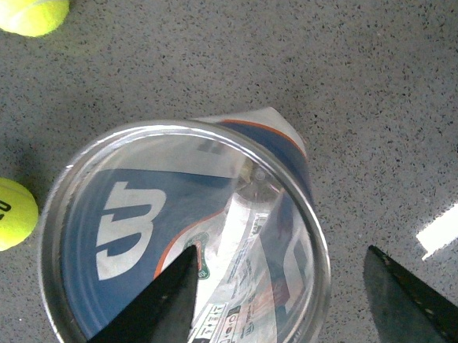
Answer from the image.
<question>sideways move needed to align with the ball at (17,208)?</question>
<answer>0.211 meters to the left.</answer>
<question>In gripper-forward terms, how far away is the ball at (17,208) from the tips?</question>
<answer>0.151 meters.</answer>
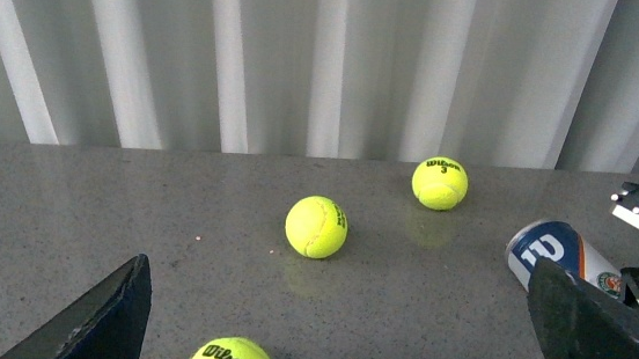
<question>sideways move needed to align with the can?</question>
<answer>0.229 meters to the right.</answer>
<question>In gripper-forward terms, how far away is the can from the tips?</question>
<answer>0.258 meters.</answer>
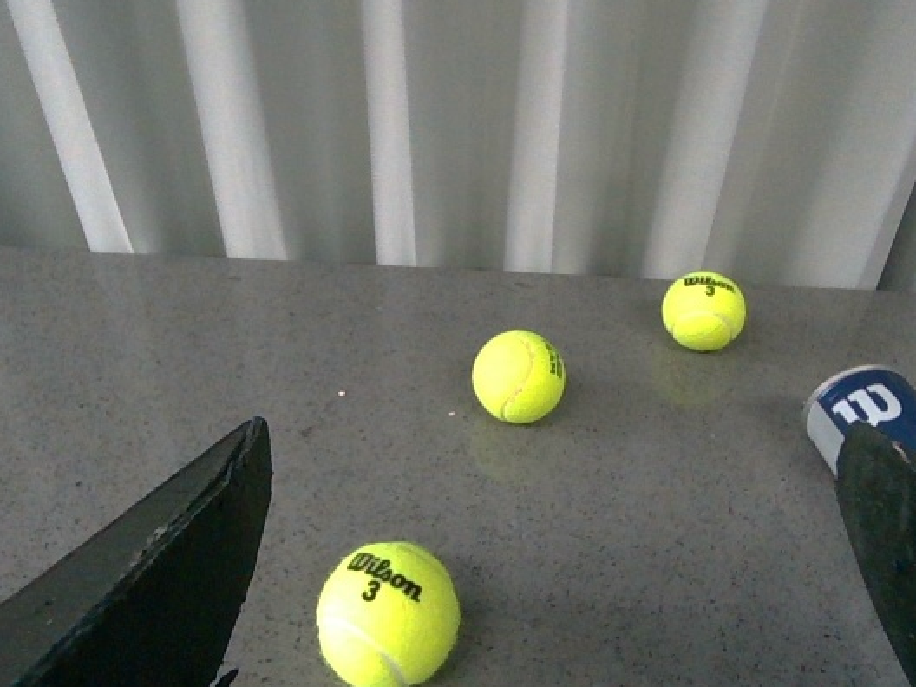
<question>sideways move needed to align with the can?</question>
<answer>0.230 meters to the right.</answer>
<question>In gripper-forward terms, how far away is the can from the tips?</question>
<answer>0.259 meters.</answer>
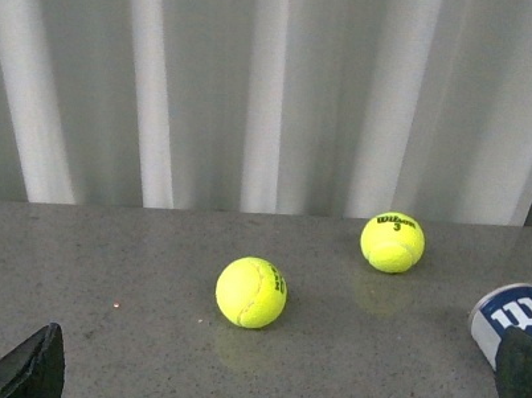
<question>sideways move needed to align with the can?</question>
<answer>0.231 meters to the right.</answer>
<question>In gripper-forward terms, how far away is the can from the tips?</question>
<answer>0.261 meters.</answer>
